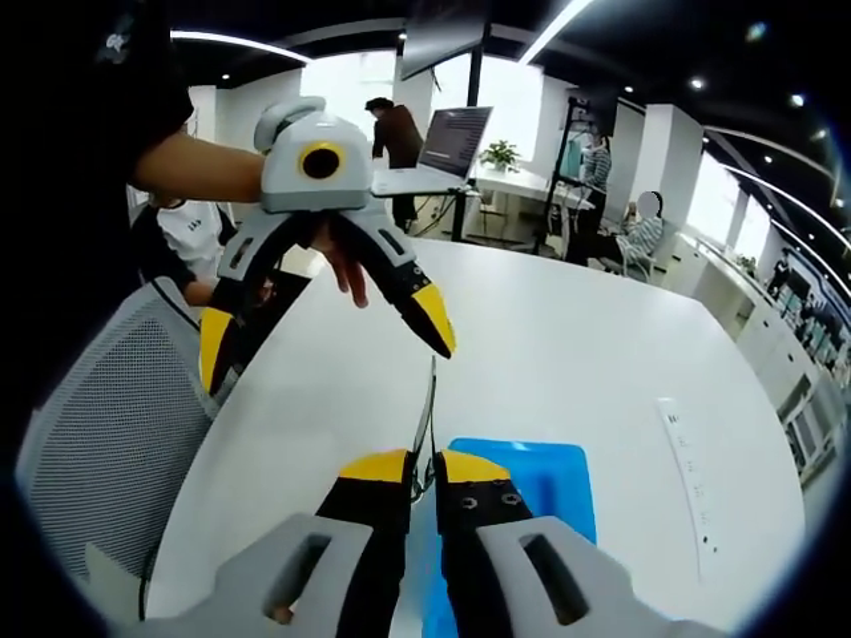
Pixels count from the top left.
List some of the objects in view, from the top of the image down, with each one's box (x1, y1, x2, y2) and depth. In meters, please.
laptop: [371, 106, 492, 198]; 0.736 m
green potted plant: [480, 140, 520, 173]; 2.512 m
gray mesh chair: [598, 219, 678, 283]; 1.654 m
blue plastic tray: [422, 439, 596, 638]; 0.220 m

